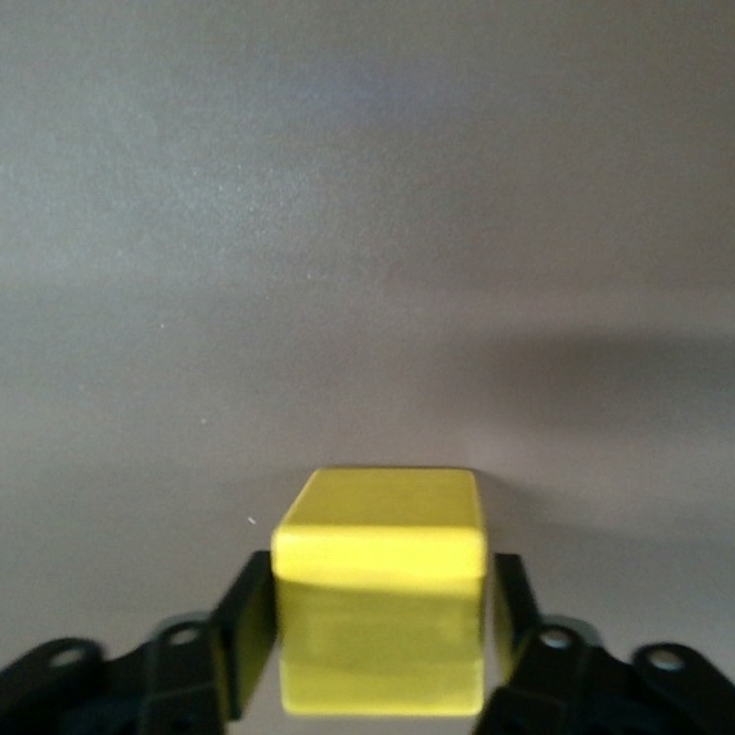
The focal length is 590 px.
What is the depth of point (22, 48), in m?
0.167
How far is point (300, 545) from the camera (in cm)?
13.3
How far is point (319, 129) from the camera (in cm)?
16.9
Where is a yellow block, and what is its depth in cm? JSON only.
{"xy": [380, 550], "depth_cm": 13.4}
